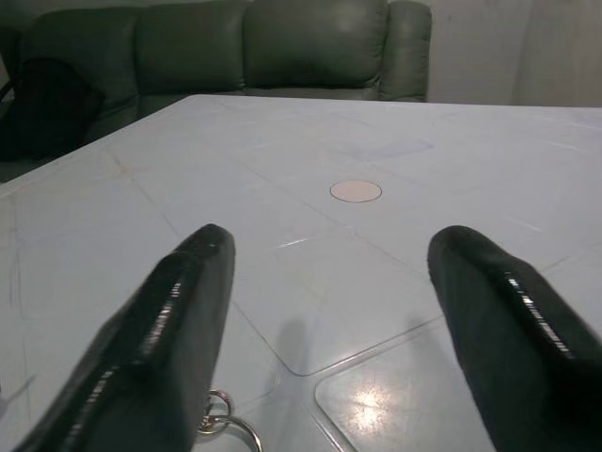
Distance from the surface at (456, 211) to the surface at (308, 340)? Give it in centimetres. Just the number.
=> 18.3
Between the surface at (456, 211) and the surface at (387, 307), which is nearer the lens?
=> surface at (387, 307)
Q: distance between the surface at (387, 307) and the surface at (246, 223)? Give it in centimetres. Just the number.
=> 13.9
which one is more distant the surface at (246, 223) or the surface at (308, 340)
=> surface at (246, 223)
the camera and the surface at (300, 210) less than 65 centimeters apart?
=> Yes
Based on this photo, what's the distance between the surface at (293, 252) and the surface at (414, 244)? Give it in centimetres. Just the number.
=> 8.7
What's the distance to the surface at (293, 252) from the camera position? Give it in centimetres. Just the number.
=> 27.5
